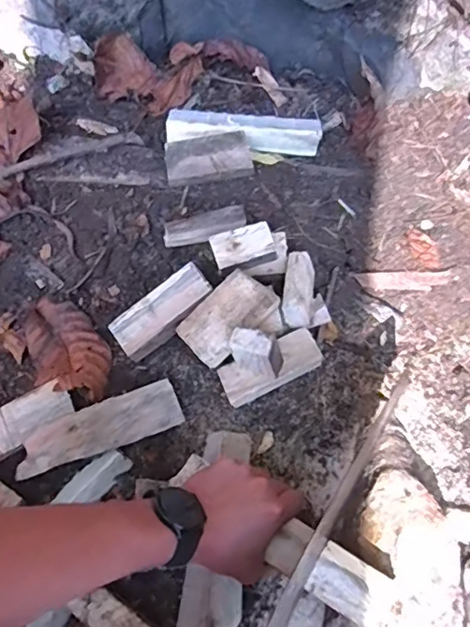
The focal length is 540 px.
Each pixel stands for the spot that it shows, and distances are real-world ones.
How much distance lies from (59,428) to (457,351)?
0.44 metres

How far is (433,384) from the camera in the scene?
59.5 centimetres

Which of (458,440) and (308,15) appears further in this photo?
(308,15)

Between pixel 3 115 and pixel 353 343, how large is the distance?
0.50 meters

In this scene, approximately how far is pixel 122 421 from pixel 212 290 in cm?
16.5

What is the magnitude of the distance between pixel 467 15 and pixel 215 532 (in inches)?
23.03

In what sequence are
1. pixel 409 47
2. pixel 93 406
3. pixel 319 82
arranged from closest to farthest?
pixel 93 406 → pixel 409 47 → pixel 319 82

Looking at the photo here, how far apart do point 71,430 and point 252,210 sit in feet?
1.08

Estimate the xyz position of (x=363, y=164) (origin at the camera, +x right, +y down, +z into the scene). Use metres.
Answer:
(0.159, -0.184, 0.674)

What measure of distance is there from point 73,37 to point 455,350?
60.5 centimetres

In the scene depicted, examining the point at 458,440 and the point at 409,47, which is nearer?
the point at 458,440

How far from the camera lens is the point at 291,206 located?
669mm

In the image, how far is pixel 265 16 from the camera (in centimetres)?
67.9

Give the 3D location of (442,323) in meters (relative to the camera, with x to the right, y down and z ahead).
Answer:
(0.237, 0.012, 0.624)

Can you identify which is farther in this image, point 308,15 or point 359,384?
point 308,15

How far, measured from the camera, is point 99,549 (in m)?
0.37

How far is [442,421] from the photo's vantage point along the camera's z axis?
579 millimetres

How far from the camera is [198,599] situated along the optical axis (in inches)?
19.55

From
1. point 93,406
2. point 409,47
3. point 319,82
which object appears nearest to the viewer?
point 93,406

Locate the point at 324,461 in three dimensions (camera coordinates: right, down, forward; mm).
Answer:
(92, 152, 558)

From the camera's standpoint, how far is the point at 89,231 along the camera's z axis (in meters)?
0.66

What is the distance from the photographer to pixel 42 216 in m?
0.66

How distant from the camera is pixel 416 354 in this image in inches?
23.85
